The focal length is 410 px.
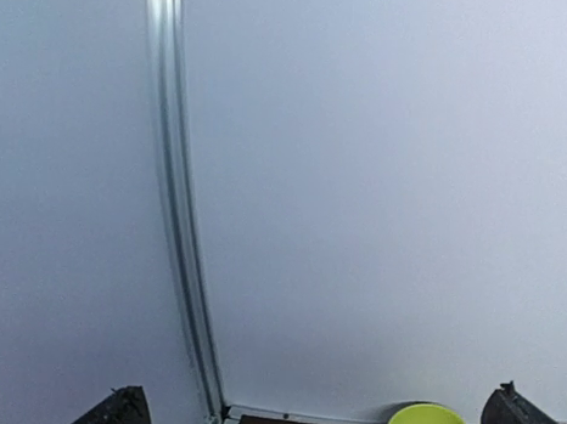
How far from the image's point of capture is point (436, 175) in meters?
0.431

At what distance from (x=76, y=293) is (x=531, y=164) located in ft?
1.588

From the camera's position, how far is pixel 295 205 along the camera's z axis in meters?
0.481

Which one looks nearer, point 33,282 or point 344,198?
point 33,282

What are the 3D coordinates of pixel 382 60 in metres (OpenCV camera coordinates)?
(0.104, -0.162, 0.406)

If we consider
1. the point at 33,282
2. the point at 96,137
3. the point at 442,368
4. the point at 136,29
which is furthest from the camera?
the point at 442,368

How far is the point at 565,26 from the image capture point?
0.341 m

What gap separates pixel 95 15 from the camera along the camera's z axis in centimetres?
31.9

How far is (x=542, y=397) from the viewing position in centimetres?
47.8

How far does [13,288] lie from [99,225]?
0.384 ft

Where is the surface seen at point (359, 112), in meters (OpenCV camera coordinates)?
(0.082, -0.108, 0.430)

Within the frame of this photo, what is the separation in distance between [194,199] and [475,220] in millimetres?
342

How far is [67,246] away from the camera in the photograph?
1.044 ft

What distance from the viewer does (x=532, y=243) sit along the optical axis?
42.5 centimetres

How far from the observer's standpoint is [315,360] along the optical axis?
1.775 ft

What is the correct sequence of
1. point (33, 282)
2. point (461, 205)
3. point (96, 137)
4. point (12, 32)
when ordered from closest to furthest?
1. point (12, 32)
2. point (33, 282)
3. point (96, 137)
4. point (461, 205)

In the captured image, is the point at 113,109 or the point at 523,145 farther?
the point at 523,145

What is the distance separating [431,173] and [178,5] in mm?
351

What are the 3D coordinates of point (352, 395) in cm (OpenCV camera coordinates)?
(9.6, 26.6, 54.6)

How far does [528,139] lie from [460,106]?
0.289 ft

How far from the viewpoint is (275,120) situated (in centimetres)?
45.5

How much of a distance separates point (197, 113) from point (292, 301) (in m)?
0.264
